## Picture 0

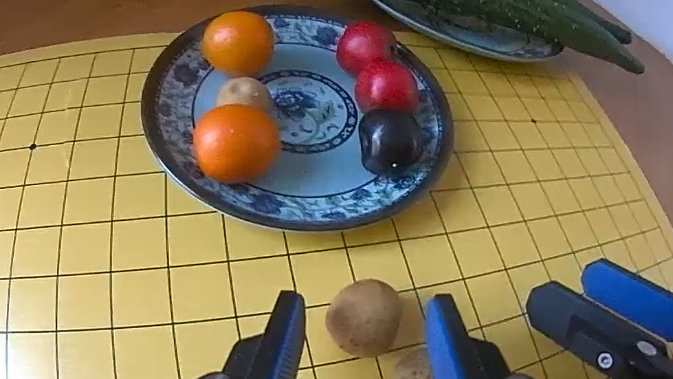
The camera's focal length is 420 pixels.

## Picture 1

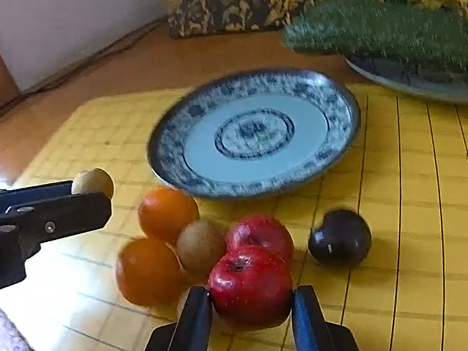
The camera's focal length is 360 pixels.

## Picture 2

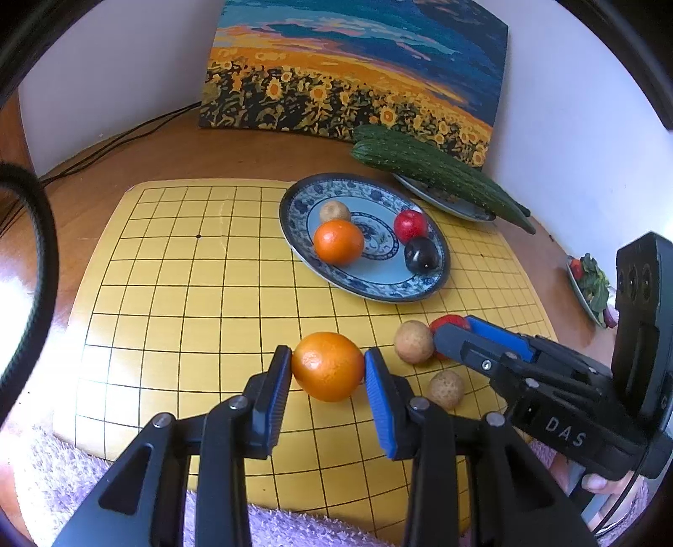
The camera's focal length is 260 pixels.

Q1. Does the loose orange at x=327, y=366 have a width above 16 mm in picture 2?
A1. yep

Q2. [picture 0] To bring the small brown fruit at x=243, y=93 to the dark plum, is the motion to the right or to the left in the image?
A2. right

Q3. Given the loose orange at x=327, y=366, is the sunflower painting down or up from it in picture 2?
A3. up

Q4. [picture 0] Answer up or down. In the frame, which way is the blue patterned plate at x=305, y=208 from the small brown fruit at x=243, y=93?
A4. down

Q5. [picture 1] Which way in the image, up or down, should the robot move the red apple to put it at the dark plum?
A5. up

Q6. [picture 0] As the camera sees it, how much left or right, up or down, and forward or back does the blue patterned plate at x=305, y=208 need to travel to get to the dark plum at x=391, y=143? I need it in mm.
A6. 34 mm right; 27 mm up; 6 mm forward

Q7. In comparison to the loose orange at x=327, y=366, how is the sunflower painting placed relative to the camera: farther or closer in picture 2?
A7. farther

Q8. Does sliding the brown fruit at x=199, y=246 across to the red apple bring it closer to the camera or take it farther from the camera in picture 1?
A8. closer

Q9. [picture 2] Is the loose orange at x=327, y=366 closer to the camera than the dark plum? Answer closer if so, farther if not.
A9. closer

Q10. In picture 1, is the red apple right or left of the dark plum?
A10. left

